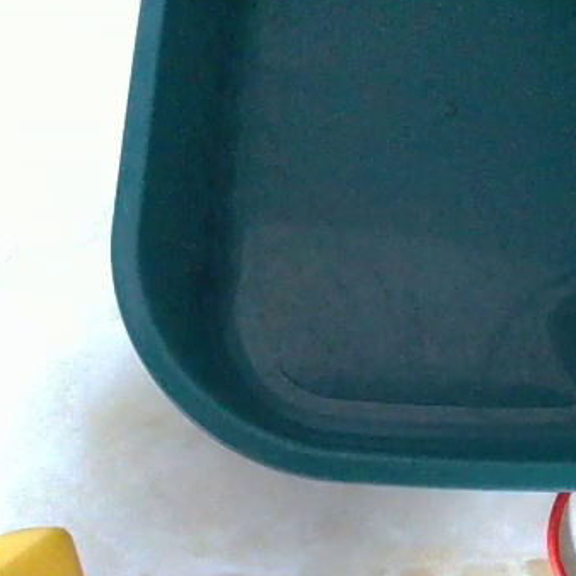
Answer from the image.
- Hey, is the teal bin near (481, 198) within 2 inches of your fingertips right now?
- no
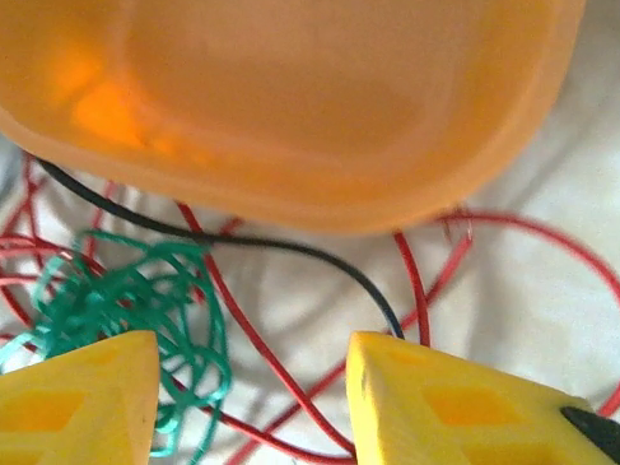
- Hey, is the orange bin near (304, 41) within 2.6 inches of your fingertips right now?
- no
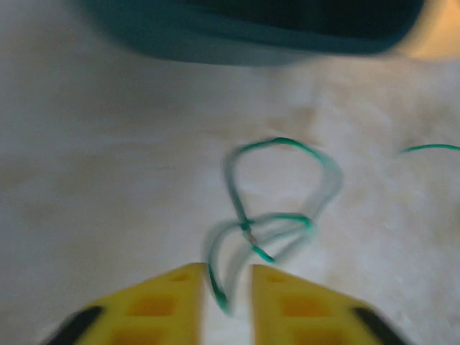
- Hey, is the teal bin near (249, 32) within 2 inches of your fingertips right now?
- no
